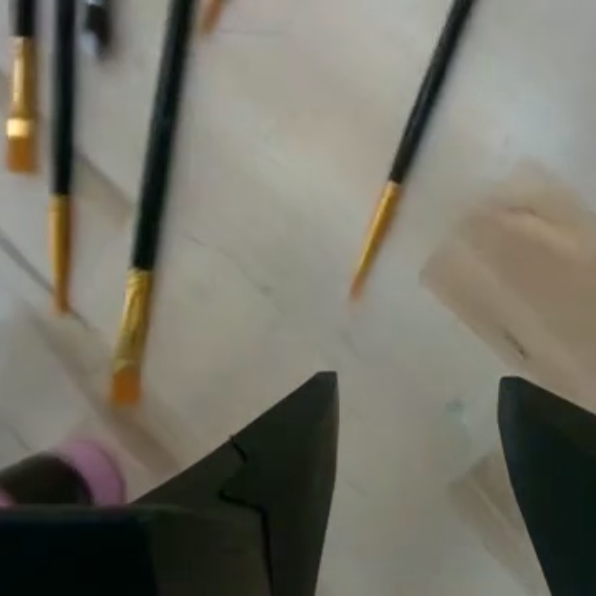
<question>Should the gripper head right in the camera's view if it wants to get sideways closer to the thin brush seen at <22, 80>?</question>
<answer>no</answer>
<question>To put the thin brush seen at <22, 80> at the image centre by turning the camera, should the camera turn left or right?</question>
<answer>left</answer>
